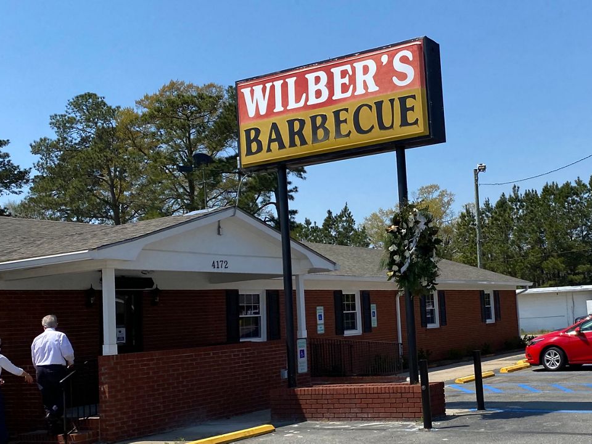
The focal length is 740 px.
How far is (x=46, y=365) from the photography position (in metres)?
10.7

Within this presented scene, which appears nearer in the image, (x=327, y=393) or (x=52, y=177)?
(x=327, y=393)

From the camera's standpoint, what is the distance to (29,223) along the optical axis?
54.4ft

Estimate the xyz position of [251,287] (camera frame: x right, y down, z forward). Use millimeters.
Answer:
(-1059, 1562, 17632)

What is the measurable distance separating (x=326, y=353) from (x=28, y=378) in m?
8.00

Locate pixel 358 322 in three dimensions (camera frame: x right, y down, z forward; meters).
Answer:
(1.84, 2.97, 21.66)

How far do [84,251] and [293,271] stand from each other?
5128mm

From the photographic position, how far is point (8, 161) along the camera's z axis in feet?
138

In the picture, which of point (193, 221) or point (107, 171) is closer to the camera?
point (193, 221)

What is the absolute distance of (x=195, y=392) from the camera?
12.6 meters

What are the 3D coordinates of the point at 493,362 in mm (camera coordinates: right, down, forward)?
(6291, 4467, 23246)

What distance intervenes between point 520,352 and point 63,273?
811 inches

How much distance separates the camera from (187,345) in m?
15.8

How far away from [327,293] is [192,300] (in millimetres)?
5404

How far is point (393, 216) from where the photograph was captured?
11597 mm

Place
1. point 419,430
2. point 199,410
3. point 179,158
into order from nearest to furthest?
point 419,430 → point 199,410 → point 179,158

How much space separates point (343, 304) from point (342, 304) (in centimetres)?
7

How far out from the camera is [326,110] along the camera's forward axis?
41.1 feet

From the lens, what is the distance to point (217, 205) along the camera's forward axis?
130 ft

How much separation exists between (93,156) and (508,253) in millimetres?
27274

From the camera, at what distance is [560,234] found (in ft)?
154

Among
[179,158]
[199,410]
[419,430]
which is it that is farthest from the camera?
[179,158]
